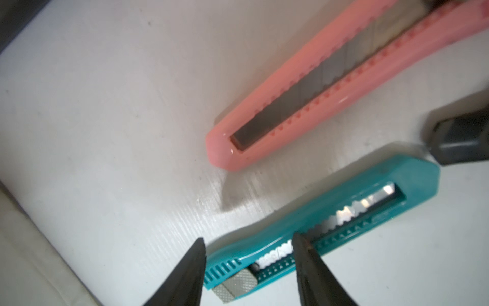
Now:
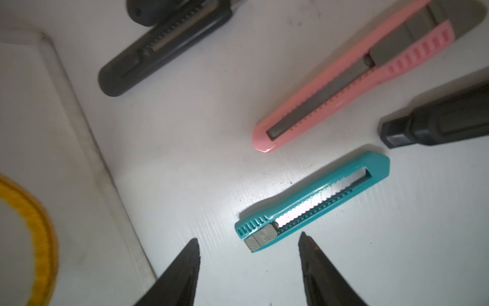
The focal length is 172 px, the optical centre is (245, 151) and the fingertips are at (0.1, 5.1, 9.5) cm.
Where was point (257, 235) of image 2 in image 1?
[229, 284]
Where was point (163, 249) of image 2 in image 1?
[108, 286]
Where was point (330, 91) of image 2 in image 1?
[346, 62]
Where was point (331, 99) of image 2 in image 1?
[348, 78]
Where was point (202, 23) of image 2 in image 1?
out of view
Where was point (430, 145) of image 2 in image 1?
out of view
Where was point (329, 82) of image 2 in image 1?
[347, 42]
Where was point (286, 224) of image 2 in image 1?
[270, 266]
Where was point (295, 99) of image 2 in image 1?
[279, 79]
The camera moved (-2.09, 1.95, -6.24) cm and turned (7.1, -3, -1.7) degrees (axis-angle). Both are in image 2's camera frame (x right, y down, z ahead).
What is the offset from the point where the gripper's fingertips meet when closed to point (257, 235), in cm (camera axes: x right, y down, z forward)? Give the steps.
Match in image 1: (229, 284)
Lens distortion: small
With the camera's turn undone = (229, 284) rotated by (-7.1, 3, 1.7) degrees = (232, 321)
Disparity in y = 321 - 235 = 86 px
Pixels from centre = 321 - 151 = 170 px
Depth = (focal length * move down - pixels from centre * move ahead) / disparity = (172 * 1.95 - 170 * (-6.24)) / 86 = (335.4 - (-1060.8)) / 86 = 1396.2 / 86 = 16.2 cm
Right of the camera: about 1.2 cm
Down from the camera: about 7.5 cm
From the fingertips = (right, down, depth) - fingertips = (1.2, 7.5, 16.2) - (0.1, 5.1, 9.5) = (1.1, 2.4, 6.7) cm
Between the fingers? no
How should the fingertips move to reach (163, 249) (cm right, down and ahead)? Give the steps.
Match in image 1: (108, 286)
Lens distortion: small
With the camera's turn undone = (108, 286) rotated by (-7.1, 3, 1.7) degrees = (104, 313)
Disparity in y = 313 - 249 = 64 px
Pixels from centre = 313 - 151 = 162 px
Depth = (focal length * move down - pixels from centre * move ahead) / disparity = (172 * 1.95 - 162 * (-6.24)) / 64 = (335.4 - (-1010.88)) / 64 = 1346.28 / 64 = 21.0 cm
Right of the camera: about -10.0 cm
Down from the camera: about 11.2 cm
From the fingertips = (right, down, depth) - fingertips = (-10.0, 11.2, 21.0) - (0.1, 5.1, 9.5) = (-10.1, 6.1, 11.5) cm
Between the fingers? no
